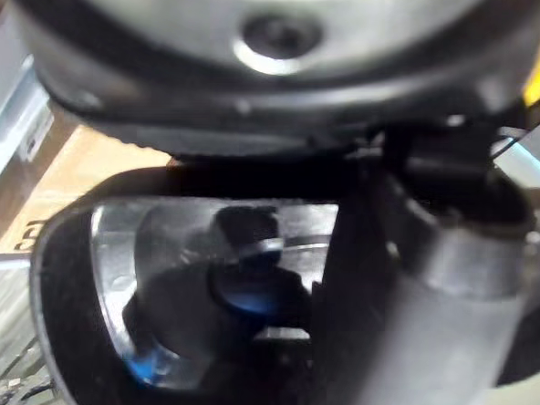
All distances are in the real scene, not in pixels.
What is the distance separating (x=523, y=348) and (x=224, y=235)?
0.161m

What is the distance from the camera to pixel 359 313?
0.060 m

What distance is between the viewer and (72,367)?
106 mm

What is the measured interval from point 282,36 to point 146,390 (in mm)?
147

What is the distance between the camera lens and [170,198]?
0.259 feet

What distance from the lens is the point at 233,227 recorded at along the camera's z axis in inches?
4.19

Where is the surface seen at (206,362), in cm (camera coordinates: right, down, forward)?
(-3.0, 7.6, 12.7)

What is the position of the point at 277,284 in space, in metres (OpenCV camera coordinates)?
(0.003, 0.035, 0.114)

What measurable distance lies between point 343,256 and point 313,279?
46 mm

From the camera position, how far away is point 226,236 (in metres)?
0.109

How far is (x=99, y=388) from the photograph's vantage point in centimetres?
11.3

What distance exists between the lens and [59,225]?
9.2 cm

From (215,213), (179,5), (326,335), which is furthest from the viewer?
(215,213)

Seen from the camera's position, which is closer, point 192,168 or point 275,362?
point 192,168

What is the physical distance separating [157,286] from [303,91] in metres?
0.107

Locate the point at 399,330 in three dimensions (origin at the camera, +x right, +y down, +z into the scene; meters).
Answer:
(0.025, 0.025, 0.052)

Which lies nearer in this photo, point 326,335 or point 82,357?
point 326,335

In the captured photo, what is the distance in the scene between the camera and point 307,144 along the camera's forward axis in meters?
0.064

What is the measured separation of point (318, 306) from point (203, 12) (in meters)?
0.076

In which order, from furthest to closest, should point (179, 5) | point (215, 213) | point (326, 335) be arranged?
point (215, 213) > point (326, 335) > point (179, 5)

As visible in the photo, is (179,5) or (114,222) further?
(114,222)

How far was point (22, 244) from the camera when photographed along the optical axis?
1.397ft

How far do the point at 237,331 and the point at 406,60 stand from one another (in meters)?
0.119
